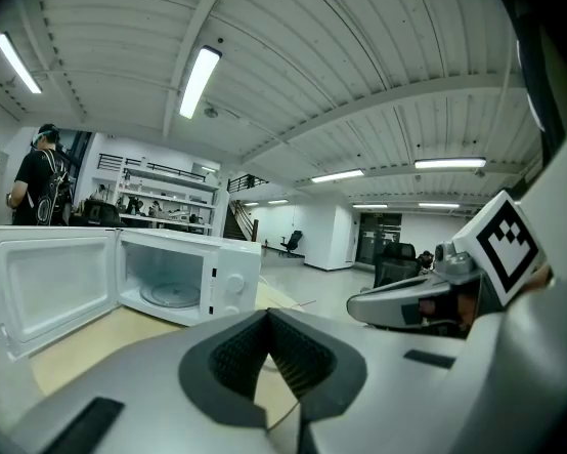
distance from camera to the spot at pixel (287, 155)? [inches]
133.2
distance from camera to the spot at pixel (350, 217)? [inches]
223.5
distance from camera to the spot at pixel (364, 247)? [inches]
231.9
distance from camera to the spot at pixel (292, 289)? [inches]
121.6
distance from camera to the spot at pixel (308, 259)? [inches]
220.1
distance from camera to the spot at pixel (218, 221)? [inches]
135.4
